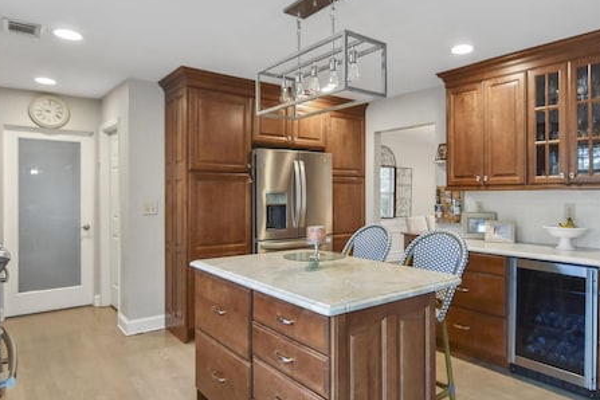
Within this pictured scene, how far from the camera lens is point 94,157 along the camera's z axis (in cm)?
529

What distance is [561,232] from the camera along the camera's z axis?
290cm

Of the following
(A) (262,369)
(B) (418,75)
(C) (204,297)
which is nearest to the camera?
(A) (262,369)

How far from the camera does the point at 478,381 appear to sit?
9.42 feet

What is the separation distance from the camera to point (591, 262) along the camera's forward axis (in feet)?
7.92

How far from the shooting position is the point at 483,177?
338cm

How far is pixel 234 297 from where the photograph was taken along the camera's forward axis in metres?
2.30

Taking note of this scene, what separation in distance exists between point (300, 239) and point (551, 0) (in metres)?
3.01

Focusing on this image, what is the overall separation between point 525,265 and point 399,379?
1.54 m

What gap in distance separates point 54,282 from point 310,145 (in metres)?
3.27

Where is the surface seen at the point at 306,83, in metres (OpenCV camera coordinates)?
(0.05, -0.70, 2.59)

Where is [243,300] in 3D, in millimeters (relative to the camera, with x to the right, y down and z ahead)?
(-274, 504, 2214)

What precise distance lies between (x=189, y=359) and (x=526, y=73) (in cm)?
347

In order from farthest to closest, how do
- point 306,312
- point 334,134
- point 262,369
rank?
point 334,134
point 262,369
point 306,312

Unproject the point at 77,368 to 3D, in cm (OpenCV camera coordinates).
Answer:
(-166, 127, 348)

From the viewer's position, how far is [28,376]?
3361mm

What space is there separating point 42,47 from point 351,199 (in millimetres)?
3192

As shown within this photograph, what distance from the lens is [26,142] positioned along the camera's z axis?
4970 mm

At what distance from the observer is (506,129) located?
3.20 metres

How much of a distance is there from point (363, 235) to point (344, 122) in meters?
2.19

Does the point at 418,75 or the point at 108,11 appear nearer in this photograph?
the point at 108,11

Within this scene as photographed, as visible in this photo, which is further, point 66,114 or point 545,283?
point 66,114

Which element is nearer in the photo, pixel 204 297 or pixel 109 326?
pixel 204 297
